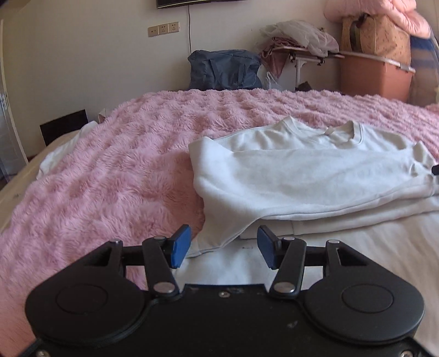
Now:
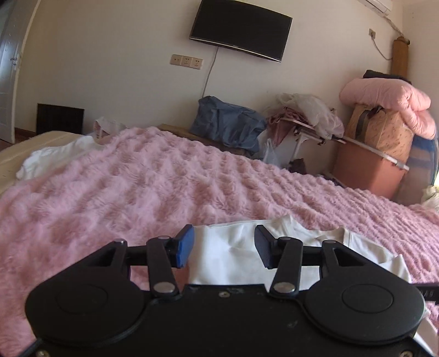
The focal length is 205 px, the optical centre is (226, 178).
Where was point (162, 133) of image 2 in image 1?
[158, 93]
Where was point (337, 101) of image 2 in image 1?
[324, 20]
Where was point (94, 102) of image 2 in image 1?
[92, 99]
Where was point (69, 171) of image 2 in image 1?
[77, 148]
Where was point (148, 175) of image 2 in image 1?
[148, 124]
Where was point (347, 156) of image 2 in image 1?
[350, 69]
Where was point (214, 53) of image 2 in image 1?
[186, 12]
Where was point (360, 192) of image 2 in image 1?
[369, 97]
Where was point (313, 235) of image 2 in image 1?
[320, 132]
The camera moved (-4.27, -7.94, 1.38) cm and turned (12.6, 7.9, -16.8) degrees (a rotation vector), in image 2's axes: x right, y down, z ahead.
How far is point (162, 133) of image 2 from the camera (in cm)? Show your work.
Match in image 1: (158, 93)
Lens distortion: too large to triangulate
Depth ≈ 73.9 cm
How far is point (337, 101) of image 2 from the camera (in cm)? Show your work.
Match in image 1: (324, 20)
Lens distortion: too large to triangulate
Depth ≈ 150.2 cm
